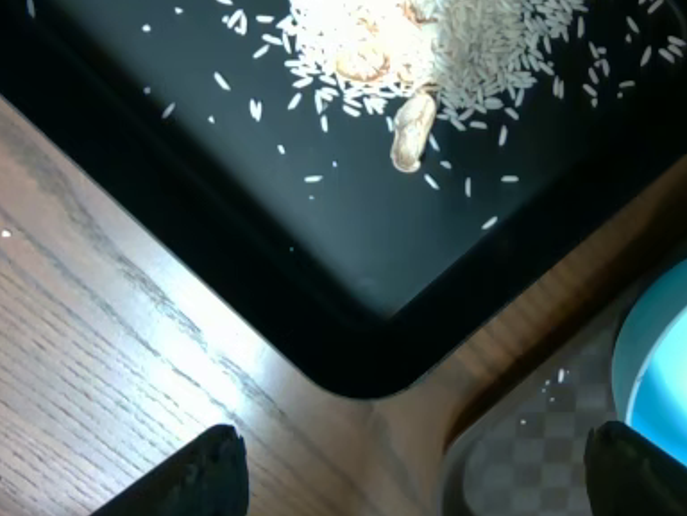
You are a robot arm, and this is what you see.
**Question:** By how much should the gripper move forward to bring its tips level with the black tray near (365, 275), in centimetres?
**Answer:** Roughly 12.6 centimetres ahead of the tips.

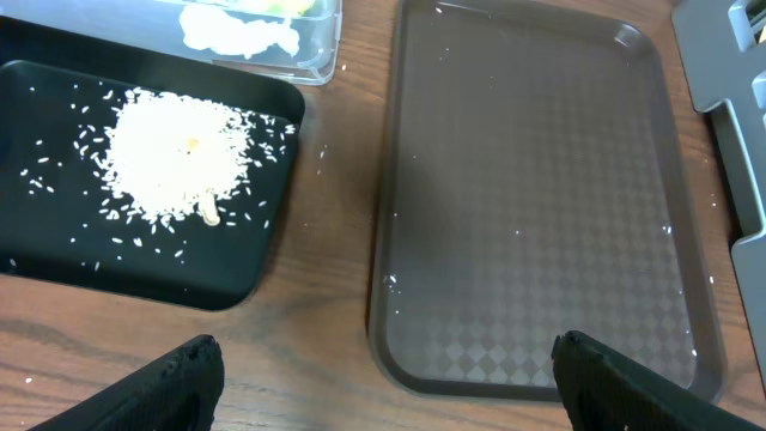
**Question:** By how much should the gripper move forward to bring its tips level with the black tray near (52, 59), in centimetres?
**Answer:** Roughly 27.6 centimetres ahead of the tips.

